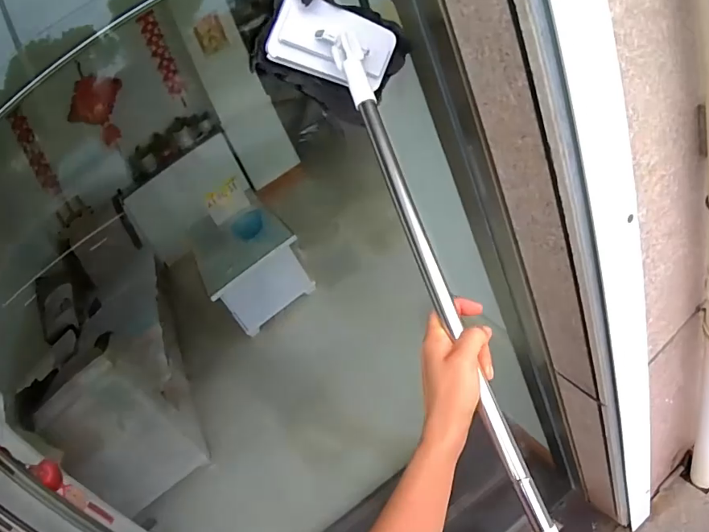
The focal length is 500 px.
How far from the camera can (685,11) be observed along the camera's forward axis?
509mm

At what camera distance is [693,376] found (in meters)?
0.954

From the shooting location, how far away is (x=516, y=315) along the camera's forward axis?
0.926m

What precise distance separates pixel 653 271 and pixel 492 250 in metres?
0.282

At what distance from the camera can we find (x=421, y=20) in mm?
611

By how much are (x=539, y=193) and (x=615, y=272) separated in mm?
148

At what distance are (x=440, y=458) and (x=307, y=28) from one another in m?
0.472

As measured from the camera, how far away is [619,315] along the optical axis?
2.077 ft

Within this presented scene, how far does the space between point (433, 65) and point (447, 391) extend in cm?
46.3

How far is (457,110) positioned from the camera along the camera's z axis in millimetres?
678

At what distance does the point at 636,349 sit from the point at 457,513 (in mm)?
1053

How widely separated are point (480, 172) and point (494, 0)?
305 mm

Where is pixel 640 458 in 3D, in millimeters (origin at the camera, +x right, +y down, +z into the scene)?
(606, 435, 900)

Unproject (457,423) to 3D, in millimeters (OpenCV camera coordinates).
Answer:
(83, 134, 399)

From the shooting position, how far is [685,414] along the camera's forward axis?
1031mm

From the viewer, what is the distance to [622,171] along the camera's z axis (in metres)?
0.519

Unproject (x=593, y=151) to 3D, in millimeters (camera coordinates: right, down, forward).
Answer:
(257, -129, 490)

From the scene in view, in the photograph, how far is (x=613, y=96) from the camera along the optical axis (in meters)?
0.463
